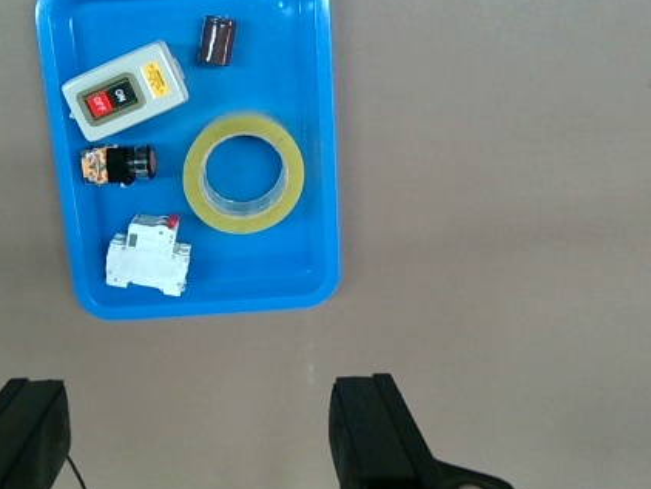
depth reading for the tape seen at (235, 216) ... 21.9 inches
the tape seen at (235, 216) aperture needed ... 4.3 inches
3D dist the tape seen at (235, 216) to the blue tray seen at (97, 16) ... 8.9 inches
